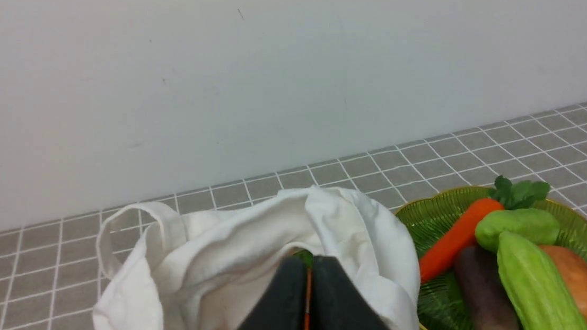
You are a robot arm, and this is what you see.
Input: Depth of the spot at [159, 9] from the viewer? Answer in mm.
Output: It's about 488 mm away.
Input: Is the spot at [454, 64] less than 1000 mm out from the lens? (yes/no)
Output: yes
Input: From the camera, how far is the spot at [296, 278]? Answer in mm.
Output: Approximately 101 mm.
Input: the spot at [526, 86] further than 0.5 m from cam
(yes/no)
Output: yes
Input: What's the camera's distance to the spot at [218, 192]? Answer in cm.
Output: It's roughly 62.6 cm from the lens.
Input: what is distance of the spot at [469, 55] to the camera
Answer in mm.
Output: Approximately 668 mm.
